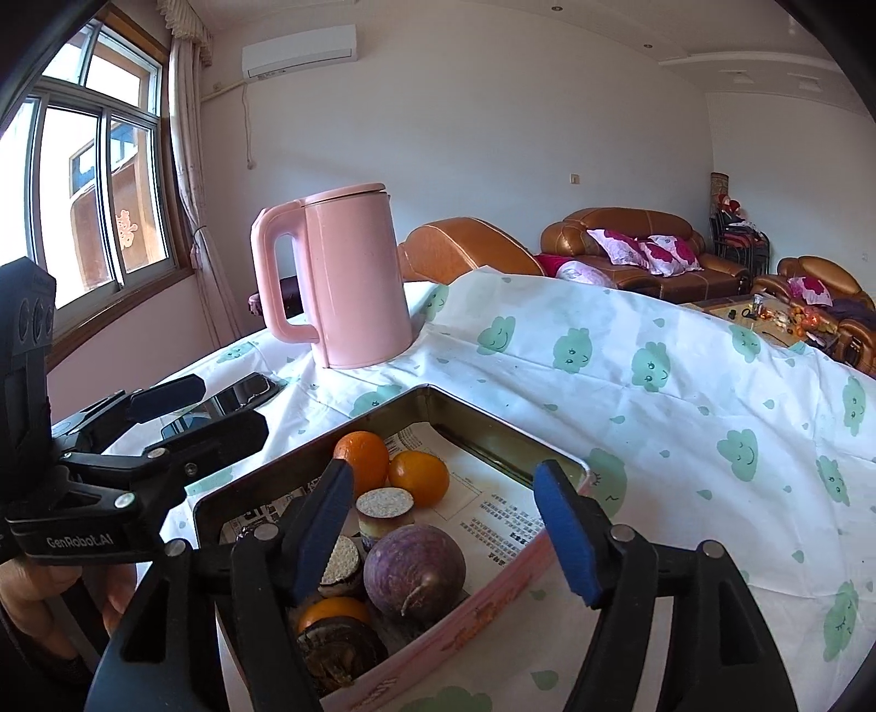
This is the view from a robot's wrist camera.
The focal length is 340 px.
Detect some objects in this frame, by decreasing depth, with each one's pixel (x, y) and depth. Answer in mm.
- pink floral pillow: [678, 247], 2240 mm
- brown leather sofa: [720, 277], 2119 mm
- pink floral pillow: [662, 262], 2074 mm
- pink floral pillow: [621, 249], 2031 mm
- brown leather sofa: [440, 251], 1396 mm
- pink floral pillow: [572, 270], 1326 mm
- pink electric kettle: [351, 283], 365 mm
- rectangular metal tray: [516, 453], 219 mm
- orange fruit: [367, 454], 203 mm
- orange fruit: [425, 476], 200 mm
- orange fruit: [353, 608], 129 mm
- purple turnip: [418, 572], 124 mm

